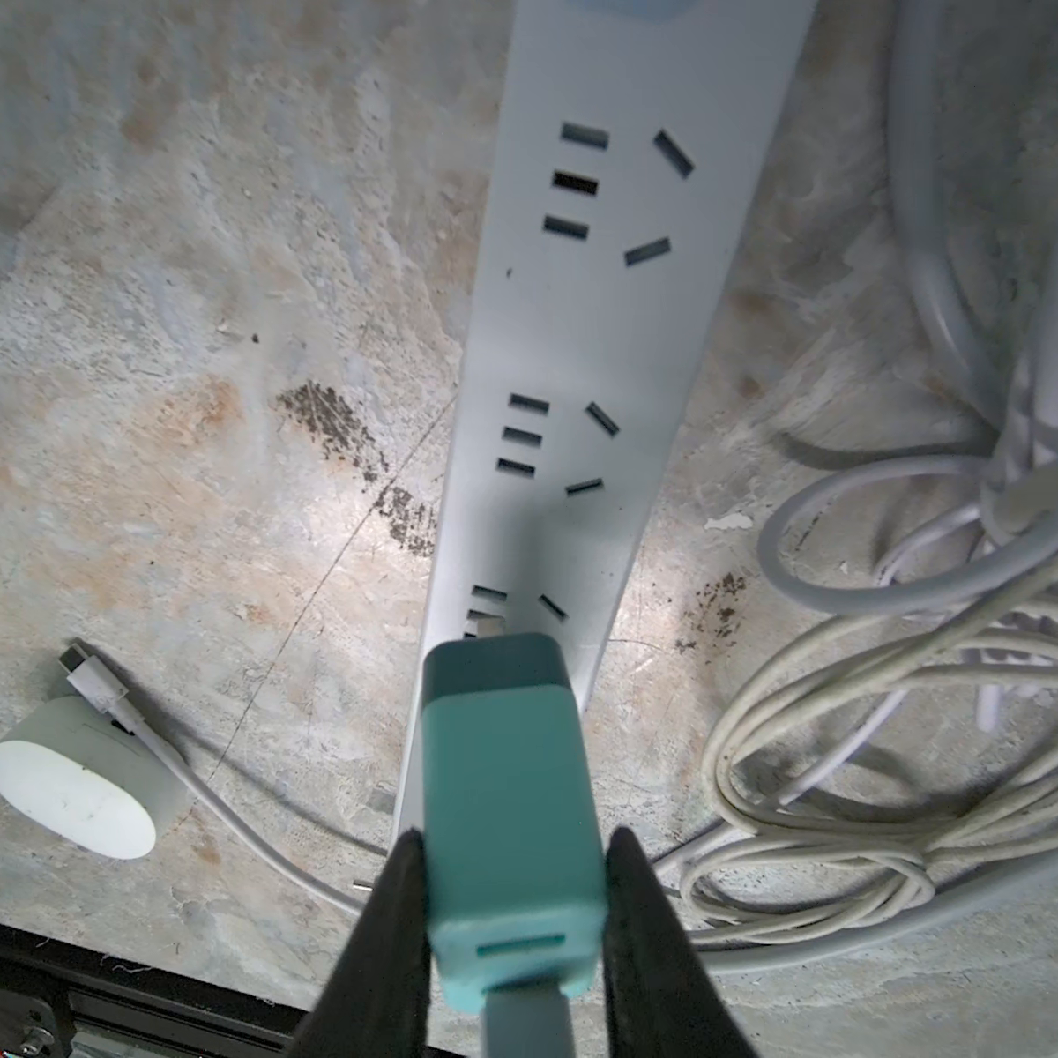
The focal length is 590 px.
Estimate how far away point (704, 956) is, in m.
0.229
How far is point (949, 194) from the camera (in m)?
0.117
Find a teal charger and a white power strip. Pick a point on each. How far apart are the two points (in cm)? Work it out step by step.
Teal charger: pixel (518, 905), depth ≈ 7.8 cm
White power strip: pixel (642, 85), depth ≈ 9.0 cm
Difference across the image ≈ 11.0 cm
Depth difference = 9.0 − 7.8 = 1.2 cm
Distance = √(difference across the image² + depth difference²) = √(11.0² + 1.2²) = 11.1 cm
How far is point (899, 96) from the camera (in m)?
0.111
